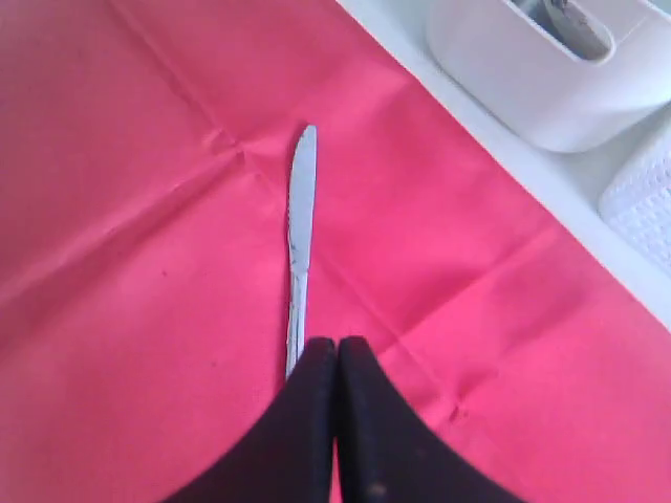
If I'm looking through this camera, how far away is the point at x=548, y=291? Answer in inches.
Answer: Depth: 12.7in.
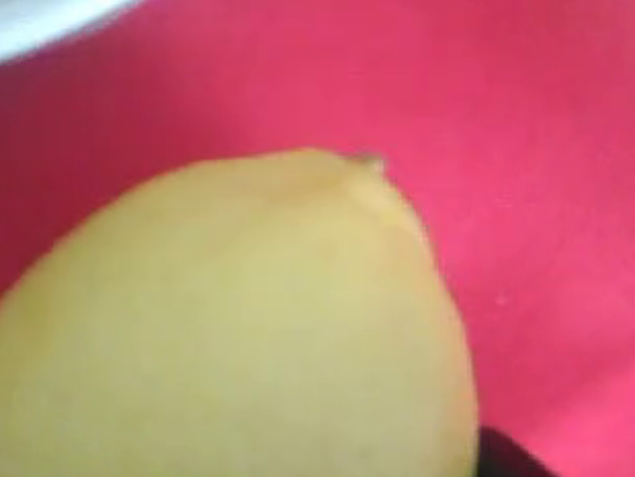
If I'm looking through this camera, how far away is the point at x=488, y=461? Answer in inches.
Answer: Depth: 4.3in.
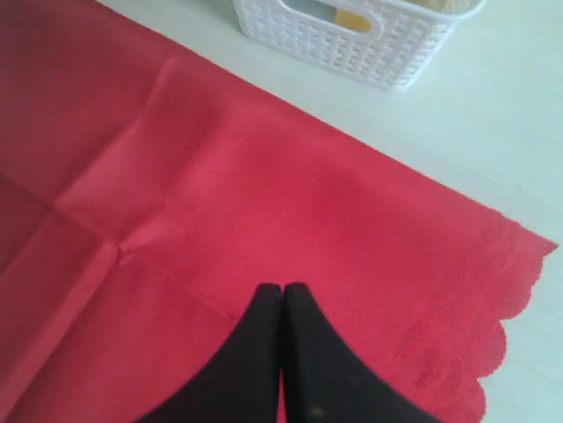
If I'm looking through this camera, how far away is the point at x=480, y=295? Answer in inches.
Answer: Depth: 9.6in.
